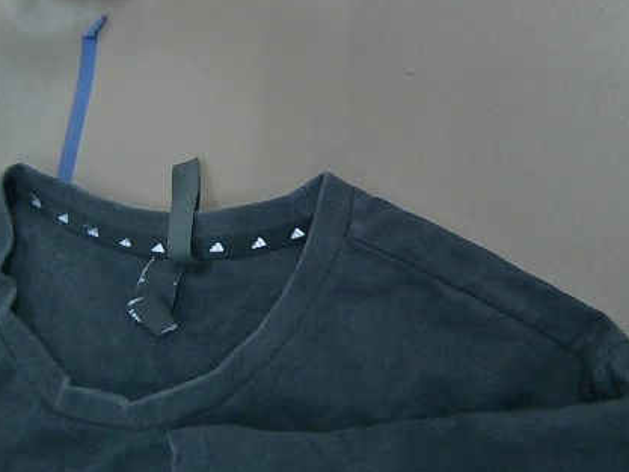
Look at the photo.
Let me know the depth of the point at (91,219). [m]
Close to 0.367 meters.
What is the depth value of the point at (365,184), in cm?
The point at (365,184) sits about 32.3 centimeters away.
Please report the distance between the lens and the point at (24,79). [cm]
I'd estimate 40.7 centimeters.
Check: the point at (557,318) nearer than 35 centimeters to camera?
Yes
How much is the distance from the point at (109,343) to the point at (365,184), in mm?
~148 millimeters
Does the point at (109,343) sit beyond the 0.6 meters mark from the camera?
No
